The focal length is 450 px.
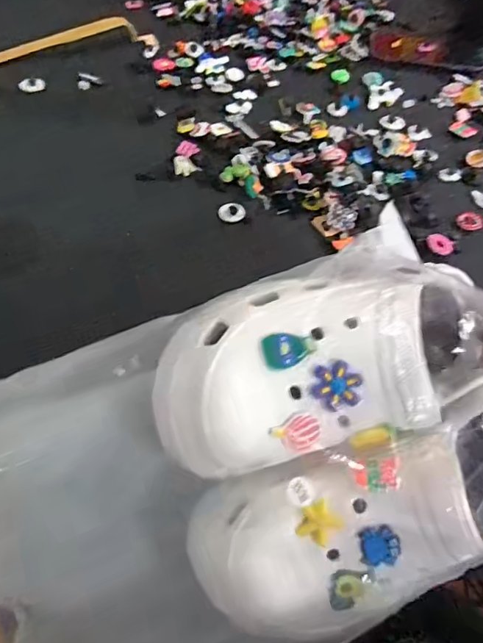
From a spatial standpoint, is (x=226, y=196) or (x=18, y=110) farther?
(x=18, y=110)

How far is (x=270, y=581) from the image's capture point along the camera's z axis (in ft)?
0.84

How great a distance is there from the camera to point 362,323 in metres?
0.27

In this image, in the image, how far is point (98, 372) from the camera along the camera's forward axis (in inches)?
11.57

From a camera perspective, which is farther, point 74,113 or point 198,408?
point 74,113

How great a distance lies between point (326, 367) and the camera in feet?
0.86

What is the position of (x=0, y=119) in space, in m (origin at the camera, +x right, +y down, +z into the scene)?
(-0.310, -0.259, 0.561)

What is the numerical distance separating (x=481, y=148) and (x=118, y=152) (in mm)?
437

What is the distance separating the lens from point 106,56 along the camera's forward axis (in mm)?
634

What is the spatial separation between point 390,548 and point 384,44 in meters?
0.74

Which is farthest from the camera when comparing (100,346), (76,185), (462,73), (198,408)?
(462,73)

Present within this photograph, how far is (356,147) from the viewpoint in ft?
1.87

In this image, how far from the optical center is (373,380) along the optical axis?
263 millimetres

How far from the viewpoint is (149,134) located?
21.86 inches

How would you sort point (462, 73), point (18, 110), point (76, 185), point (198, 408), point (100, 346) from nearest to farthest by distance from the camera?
point (198, 408)
point (100, 346)
point (76, 185)
point (18, 110)
point (462, 73)

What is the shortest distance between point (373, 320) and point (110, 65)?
1.836ft

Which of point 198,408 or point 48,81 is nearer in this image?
point 198,408

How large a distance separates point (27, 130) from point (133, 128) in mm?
133

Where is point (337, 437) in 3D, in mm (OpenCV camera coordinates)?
(54, 67, 264)

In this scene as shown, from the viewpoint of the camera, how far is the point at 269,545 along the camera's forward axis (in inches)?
10.10

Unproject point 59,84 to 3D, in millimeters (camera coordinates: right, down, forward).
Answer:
(-249, -322, 603)

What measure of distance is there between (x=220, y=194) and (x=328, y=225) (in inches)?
4.86

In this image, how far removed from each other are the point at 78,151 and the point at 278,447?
44.7 centimetres
